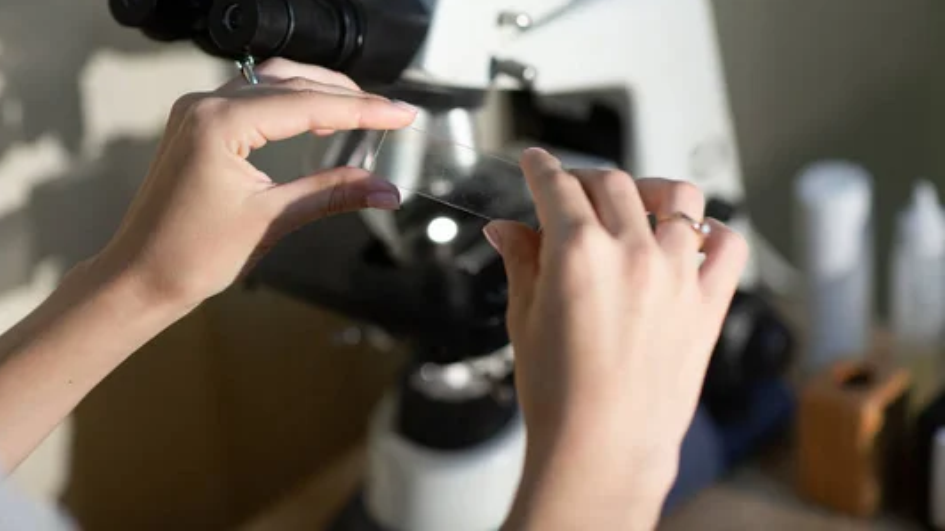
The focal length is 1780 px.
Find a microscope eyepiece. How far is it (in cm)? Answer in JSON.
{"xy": [283, 25], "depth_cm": 81.5}
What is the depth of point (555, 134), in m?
1.110
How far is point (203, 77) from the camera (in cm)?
110.6
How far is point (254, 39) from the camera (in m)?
0.809
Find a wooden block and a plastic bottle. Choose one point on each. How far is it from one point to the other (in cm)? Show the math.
Wooden block: at (851, 435), depth ≈ 102.4 cm
Plastic bottle: at (835, 260), depth ≈ 114.5 cm
Gap across the image ≈ 9.7 cm
Depth gap = 114.5 − 102.4 = 12.1 cm
Total distance = √(gap across the image² + depth gap²) = √(9.7² + 12.1²) = 15.5 cm
